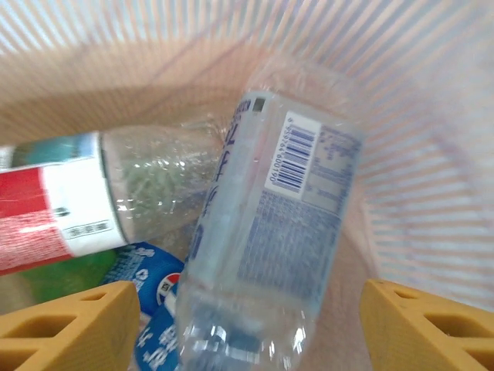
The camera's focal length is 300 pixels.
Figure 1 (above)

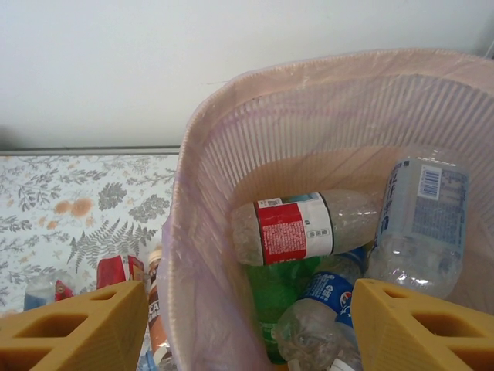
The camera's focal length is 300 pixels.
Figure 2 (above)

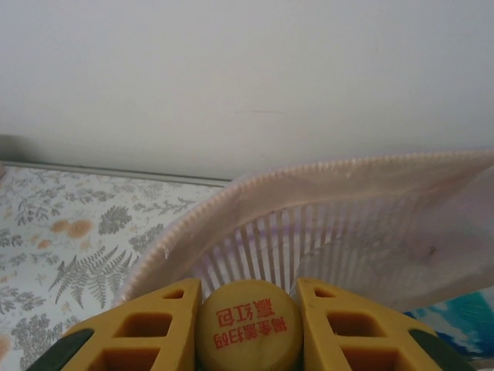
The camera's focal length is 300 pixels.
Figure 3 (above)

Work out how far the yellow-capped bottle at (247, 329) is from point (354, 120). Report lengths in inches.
About 17.5 inches

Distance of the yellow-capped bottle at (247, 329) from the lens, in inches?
About 2.9 inches

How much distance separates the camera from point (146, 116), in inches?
About 21.8 inches

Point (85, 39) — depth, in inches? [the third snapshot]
About 18.5 inches

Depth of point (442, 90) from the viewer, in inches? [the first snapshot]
About 4.1 inches

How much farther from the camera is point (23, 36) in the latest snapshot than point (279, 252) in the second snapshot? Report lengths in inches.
8.5 inches

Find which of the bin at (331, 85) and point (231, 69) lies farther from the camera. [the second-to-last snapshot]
Point (231, 69)

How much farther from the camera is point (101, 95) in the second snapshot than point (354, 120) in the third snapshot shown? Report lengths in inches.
4.8 inches

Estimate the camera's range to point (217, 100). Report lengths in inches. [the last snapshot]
About 19.5 inches

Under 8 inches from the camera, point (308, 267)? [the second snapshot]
No

